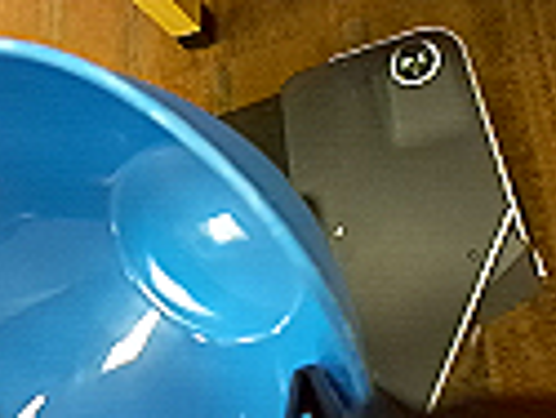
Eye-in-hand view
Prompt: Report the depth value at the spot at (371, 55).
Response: about 495mm

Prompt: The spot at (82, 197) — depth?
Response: about 177mm

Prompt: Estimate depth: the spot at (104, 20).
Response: about 1138mm

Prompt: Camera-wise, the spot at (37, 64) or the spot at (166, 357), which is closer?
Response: the spot at (37, 64)

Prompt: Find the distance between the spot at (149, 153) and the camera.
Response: about 164mm

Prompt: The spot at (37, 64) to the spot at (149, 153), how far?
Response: about 55mm

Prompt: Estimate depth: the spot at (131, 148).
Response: about 162mm

